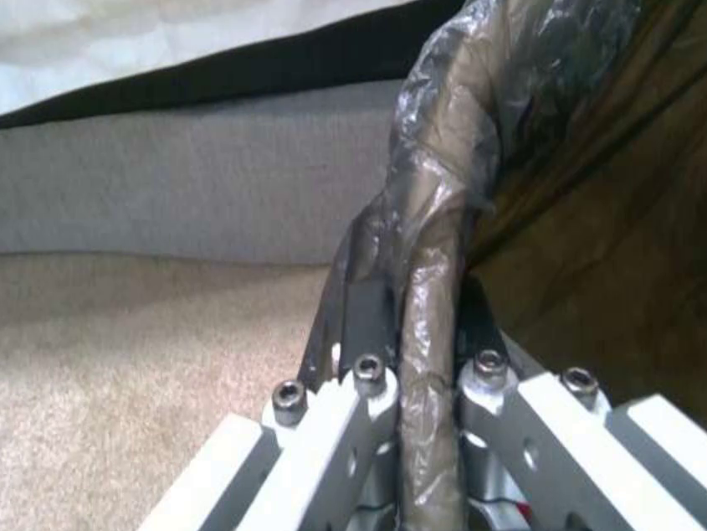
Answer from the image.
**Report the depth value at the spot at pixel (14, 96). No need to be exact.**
33 cm, roughly.

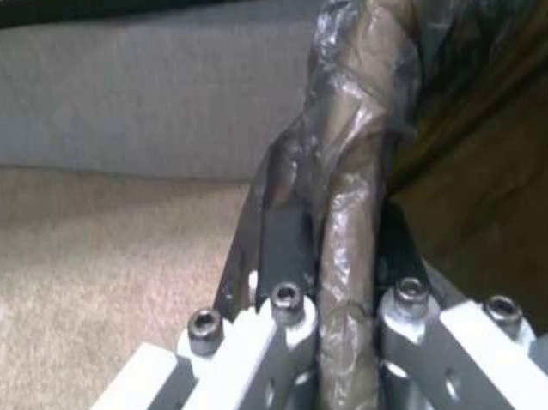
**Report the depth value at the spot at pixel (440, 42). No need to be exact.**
12 cm, roughly.

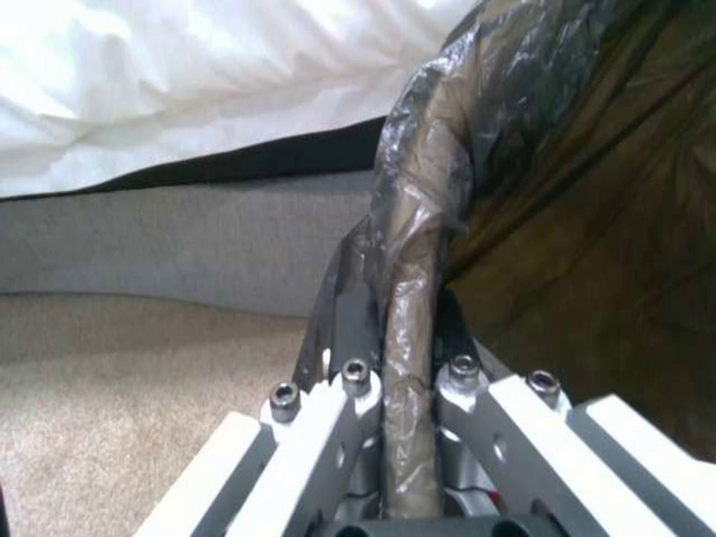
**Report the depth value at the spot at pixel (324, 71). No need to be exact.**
35 cm, roughly.

